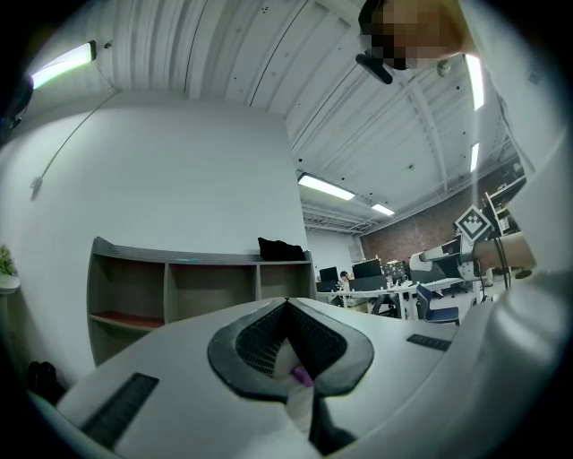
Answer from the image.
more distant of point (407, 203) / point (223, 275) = point (407, 203)
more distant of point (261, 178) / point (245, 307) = point (261, 178)
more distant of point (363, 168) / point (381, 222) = point (381, 222)
